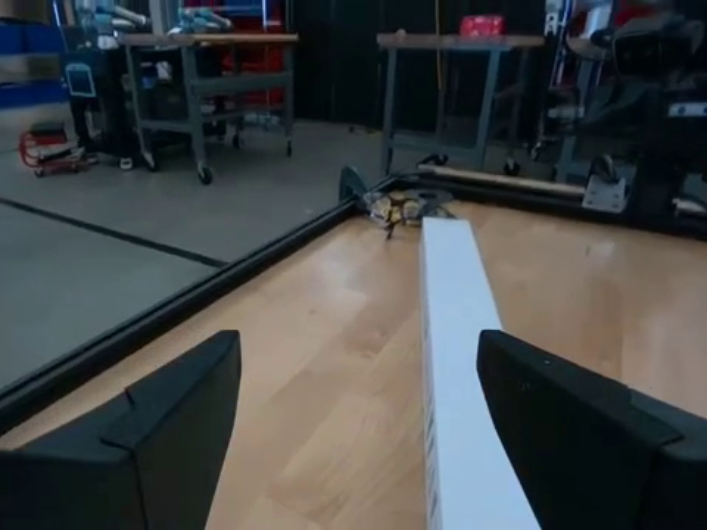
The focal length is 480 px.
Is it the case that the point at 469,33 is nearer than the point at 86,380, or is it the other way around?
the point at 86,380

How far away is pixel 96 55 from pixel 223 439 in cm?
397.8

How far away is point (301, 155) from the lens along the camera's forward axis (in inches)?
160.77

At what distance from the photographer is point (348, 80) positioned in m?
4.92

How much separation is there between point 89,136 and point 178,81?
35.37 inches

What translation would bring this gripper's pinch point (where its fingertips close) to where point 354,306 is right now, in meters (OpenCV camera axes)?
(-0.003, 0.020, 0.343)

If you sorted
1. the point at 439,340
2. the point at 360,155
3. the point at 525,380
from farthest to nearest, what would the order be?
the point at 360,155 → the point at 439,340 → the point at 525,380

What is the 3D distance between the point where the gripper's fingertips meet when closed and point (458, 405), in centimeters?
16.5

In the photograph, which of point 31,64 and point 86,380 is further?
point 31,64

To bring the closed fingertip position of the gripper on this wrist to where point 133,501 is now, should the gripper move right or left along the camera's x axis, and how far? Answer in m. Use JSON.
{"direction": "left", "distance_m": 0.030}

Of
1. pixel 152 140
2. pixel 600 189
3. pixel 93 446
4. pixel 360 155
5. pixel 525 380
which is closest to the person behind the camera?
pixel 93 446

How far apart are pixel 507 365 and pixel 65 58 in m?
4.22

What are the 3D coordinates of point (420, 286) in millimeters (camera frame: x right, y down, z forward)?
(67, 22, 493)

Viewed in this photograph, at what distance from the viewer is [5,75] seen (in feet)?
14.53

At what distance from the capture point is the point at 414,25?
14.609 ft

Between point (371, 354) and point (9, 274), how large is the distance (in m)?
2.23

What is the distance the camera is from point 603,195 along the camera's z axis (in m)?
0.70

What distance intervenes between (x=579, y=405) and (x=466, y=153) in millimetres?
3375

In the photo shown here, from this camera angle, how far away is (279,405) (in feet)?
1.07

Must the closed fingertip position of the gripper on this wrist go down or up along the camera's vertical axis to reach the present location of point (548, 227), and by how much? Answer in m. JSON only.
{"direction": "up", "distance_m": 0.071}

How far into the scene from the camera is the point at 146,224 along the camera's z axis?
2.61 meters

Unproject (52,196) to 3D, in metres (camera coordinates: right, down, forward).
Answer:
(-1.974, -0.449, 2.989)

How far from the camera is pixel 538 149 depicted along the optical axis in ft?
11.94

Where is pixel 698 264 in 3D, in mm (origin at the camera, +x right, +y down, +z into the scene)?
(396, -1, 570)

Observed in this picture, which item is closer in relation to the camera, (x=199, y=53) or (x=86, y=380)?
(x=86, y=380)

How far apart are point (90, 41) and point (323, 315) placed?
383.4cm

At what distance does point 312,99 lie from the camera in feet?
16.98
